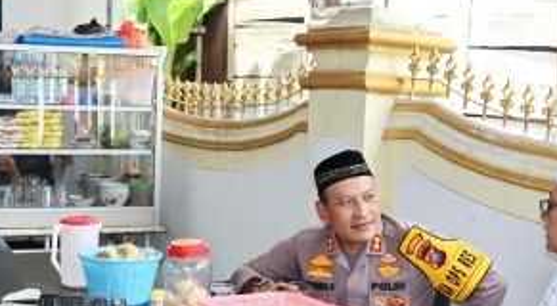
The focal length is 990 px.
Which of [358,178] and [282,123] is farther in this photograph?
[282,123]

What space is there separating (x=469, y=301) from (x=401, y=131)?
125 centimetres

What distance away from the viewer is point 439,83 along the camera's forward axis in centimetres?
426

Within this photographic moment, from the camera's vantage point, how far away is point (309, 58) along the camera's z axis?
23.5 ft

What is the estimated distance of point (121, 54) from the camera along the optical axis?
617 centimetres

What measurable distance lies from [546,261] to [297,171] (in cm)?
163

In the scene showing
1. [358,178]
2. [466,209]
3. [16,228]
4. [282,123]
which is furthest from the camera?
[16,228]

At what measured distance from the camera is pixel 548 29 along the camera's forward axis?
5643mm

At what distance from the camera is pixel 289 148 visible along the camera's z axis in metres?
4.96

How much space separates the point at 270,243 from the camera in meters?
5.23

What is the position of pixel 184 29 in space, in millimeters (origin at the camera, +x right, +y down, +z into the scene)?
(-778, -1015, 8227)

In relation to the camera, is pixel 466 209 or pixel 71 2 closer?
pixel 466 209

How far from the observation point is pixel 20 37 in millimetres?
5949

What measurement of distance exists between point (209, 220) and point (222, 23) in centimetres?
285

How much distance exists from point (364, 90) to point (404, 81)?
0.20m

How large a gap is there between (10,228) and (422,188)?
2.90 m

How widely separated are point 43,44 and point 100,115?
0.62 m

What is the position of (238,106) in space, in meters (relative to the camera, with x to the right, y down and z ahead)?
(-0.23, -0.27, 5.71)

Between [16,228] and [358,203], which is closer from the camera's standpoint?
[358,203]

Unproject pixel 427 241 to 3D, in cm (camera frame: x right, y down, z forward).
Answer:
(46, 28, 306)

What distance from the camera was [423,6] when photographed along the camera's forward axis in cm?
645

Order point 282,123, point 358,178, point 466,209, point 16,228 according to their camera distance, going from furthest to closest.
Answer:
point 16,228, point 282,123, point 466,209, point 358,178

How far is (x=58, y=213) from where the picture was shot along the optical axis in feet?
20.0
